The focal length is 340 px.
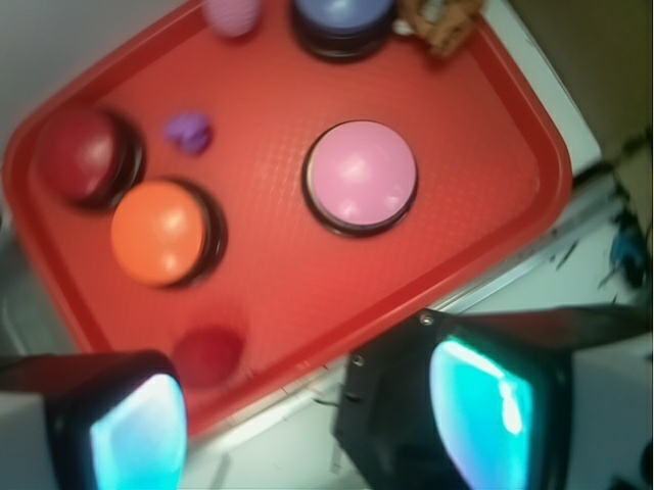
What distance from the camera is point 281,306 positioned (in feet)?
0.88

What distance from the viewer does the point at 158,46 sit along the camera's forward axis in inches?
10.38

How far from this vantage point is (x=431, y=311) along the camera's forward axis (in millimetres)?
250

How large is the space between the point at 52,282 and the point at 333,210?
0.776ft

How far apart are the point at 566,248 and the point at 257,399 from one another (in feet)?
0.90

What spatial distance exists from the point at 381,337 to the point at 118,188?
23.3 cm

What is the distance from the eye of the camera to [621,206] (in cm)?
25.5

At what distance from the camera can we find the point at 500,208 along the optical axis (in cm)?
25.9

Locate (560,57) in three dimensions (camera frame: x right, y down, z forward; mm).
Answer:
(199, -153, 245)

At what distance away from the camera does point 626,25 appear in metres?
0.18

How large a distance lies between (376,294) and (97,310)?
0.759 ft

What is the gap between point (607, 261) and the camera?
0.840 feet

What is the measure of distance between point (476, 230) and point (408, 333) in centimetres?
9.7

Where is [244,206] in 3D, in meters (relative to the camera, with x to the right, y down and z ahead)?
(-0.052, -0.034, 0.266)

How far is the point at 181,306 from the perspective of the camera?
271 millimetres

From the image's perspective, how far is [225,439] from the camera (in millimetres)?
271

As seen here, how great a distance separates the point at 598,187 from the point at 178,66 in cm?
35.8

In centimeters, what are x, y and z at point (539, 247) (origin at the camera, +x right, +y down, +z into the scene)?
(18.0, -0.2, 25.7)
